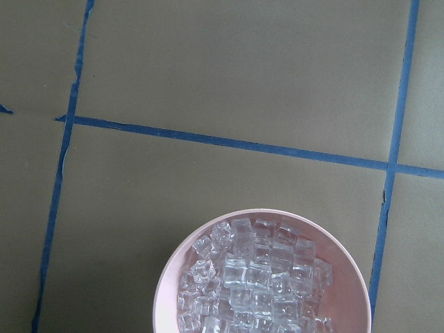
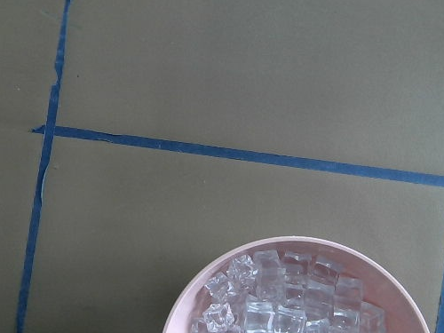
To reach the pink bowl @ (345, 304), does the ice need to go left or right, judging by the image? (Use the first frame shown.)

right

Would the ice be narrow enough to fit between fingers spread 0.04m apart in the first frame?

yes

